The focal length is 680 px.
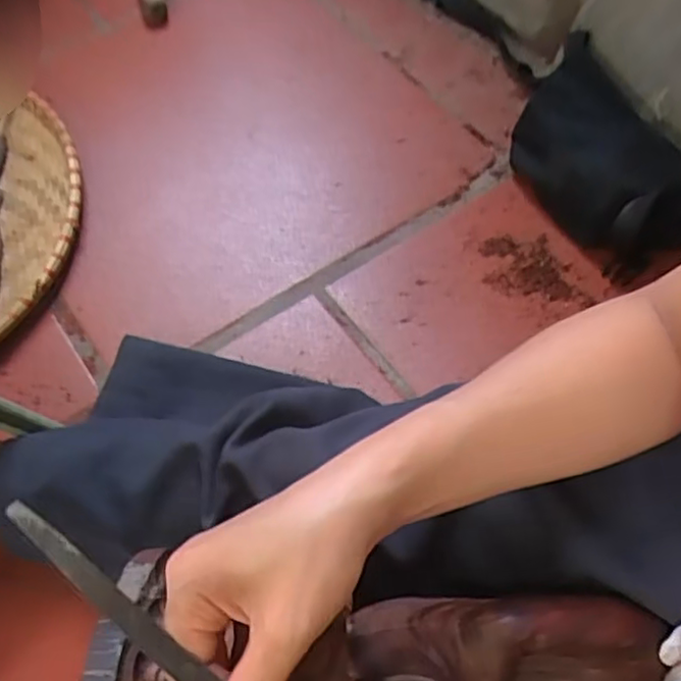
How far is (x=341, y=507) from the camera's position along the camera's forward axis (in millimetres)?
272

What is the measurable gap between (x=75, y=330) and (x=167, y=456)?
0.23 metres

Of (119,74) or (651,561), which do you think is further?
(119,74)

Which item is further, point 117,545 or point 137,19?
point 137,19

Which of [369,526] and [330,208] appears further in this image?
[330,208]

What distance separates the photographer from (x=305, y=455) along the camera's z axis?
1.467 ft

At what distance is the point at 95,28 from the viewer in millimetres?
881

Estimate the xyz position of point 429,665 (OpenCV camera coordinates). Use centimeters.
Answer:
(4.4, 16.0, 32.6)

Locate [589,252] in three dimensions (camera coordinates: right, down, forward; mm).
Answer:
(250, -87, 702)

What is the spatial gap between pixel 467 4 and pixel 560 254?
415mm

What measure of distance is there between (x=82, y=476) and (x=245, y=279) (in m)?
0.28

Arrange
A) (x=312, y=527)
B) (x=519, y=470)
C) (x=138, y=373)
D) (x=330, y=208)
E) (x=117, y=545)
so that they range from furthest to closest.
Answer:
1. (x=330, y=208)
2. (x=138, y=373)
3. (x=117, y=545)
4. (x=519, y=470)
5. (x=312, y=527)

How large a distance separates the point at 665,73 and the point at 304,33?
41.0 centimetres

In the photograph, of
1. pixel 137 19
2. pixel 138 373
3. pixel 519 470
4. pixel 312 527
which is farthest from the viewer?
pixel 137 19

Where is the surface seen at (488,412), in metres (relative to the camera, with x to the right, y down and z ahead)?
(0.068, 0.034, 0.315)

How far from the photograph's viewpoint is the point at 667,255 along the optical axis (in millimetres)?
693

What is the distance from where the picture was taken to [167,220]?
2.380 feet

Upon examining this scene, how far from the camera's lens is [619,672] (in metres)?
0.36

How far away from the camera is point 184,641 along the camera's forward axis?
266mm

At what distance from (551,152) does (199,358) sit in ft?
1.38

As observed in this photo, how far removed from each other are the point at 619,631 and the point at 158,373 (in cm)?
44.0

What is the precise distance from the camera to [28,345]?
64.3cm

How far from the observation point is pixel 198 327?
26.26 inches
